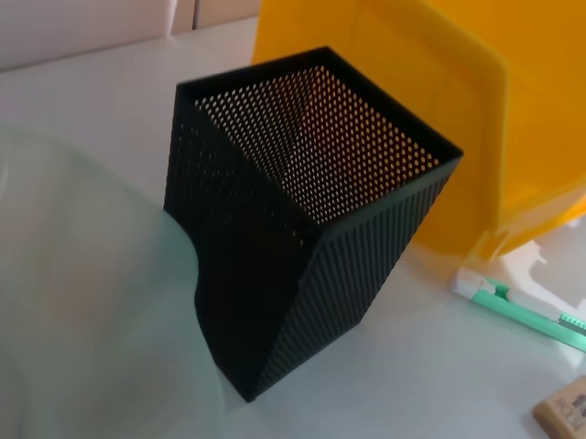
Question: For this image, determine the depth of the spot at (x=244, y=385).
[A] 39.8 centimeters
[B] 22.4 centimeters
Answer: B

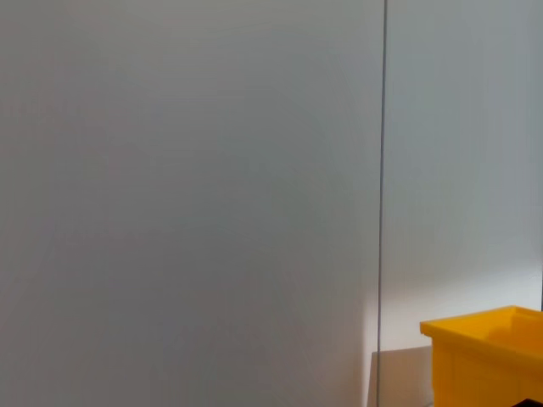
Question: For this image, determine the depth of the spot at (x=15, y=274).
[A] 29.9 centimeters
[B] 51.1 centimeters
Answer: A

